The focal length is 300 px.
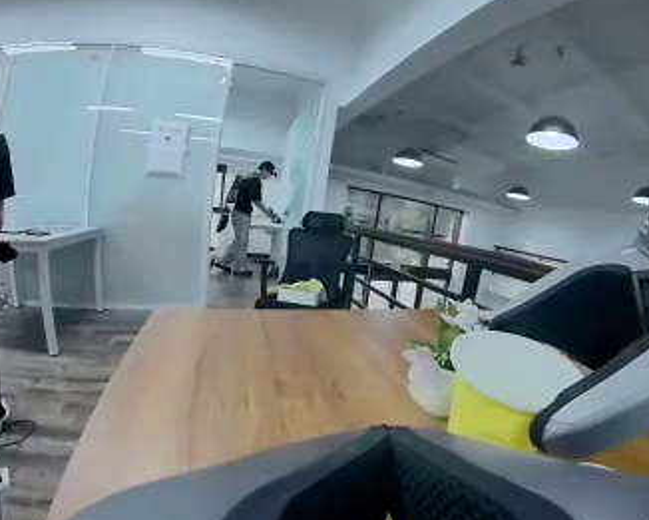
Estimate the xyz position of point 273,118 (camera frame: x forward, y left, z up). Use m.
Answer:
(3.966, 0.725, 1.912)

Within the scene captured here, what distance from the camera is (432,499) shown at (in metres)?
0.065

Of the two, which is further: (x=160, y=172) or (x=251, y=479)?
(x=160, y=172)

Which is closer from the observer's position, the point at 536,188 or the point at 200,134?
the point at 200,134

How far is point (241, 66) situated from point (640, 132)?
544.1 cm

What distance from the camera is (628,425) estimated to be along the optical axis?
0.066 metres

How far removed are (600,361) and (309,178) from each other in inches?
119.92

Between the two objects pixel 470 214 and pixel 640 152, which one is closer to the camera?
pixel 640 152

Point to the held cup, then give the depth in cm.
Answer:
(512, 389), 11.1 cm

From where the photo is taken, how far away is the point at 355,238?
245.6 centimetres

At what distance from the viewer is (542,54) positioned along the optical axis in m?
2.533

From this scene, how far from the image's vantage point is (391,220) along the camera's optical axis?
20.652ft

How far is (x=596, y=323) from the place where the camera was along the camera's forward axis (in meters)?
0.139

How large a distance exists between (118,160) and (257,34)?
1.704 m

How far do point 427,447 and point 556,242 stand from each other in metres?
6.557

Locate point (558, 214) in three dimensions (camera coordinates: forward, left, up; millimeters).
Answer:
(4822, -4567, 1007)

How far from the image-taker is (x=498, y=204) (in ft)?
18.316

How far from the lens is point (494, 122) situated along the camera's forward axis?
4553mm
